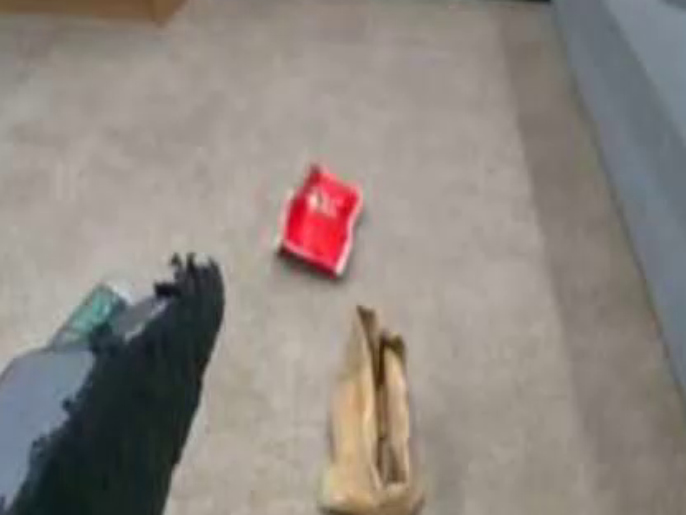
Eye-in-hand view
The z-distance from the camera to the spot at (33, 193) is 110.9 cm.
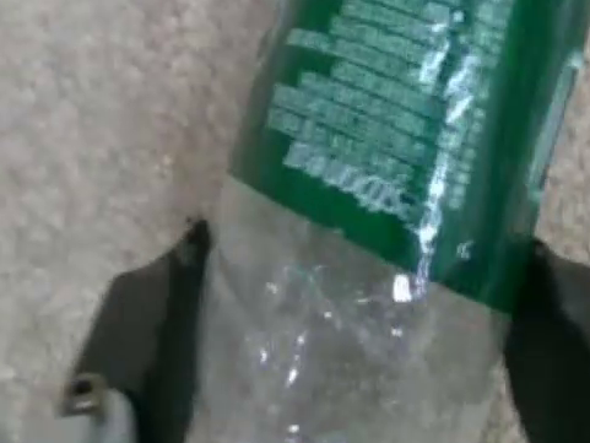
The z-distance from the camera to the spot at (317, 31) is 10.5 cm.
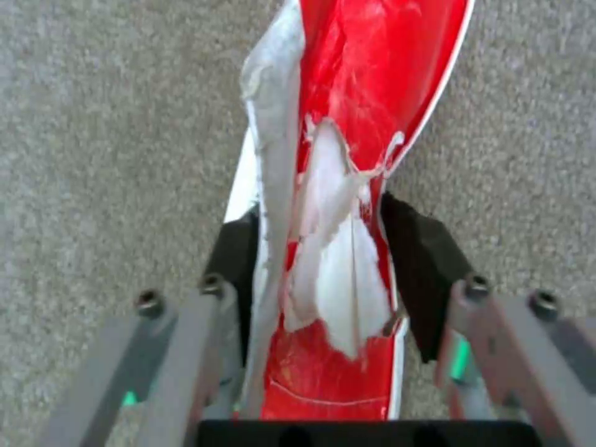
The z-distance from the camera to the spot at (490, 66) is 12.6 cm.
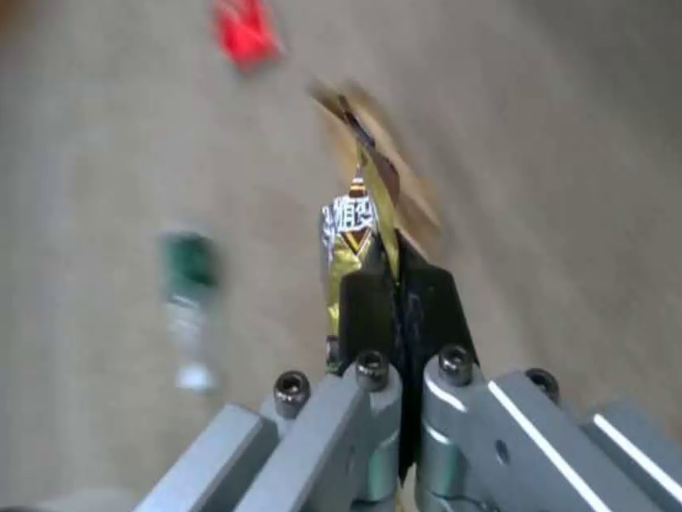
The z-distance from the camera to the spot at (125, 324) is 61.2 cm.
